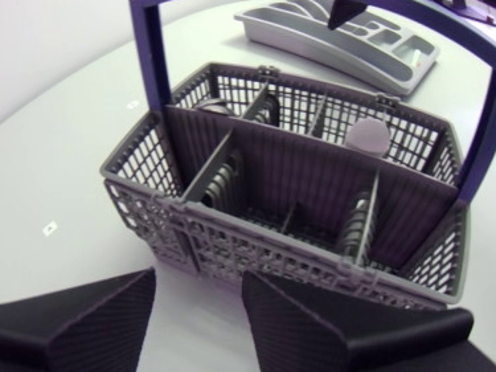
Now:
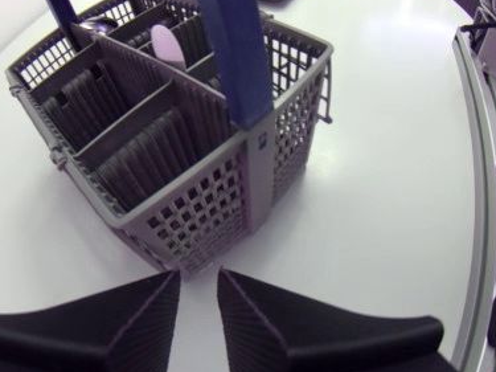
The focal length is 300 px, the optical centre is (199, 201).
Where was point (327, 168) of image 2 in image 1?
hidden
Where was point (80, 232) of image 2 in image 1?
[169, 308]
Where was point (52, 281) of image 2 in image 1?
hidden
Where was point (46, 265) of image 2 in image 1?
hidden
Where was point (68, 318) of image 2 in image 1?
on the gripper
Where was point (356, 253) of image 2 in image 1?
out of view
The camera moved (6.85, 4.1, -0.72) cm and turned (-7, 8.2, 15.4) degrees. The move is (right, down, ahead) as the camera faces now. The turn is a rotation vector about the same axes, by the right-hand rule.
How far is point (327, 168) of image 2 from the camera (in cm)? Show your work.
Match in image 1: hidden, so can't triangulate
Depth by eye ≈ 23.8 cm
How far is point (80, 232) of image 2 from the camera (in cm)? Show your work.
Match in image 1: (169, 308)
Lens distortion: too large to triangulate
Depth by eye ≈ 25.4 cm
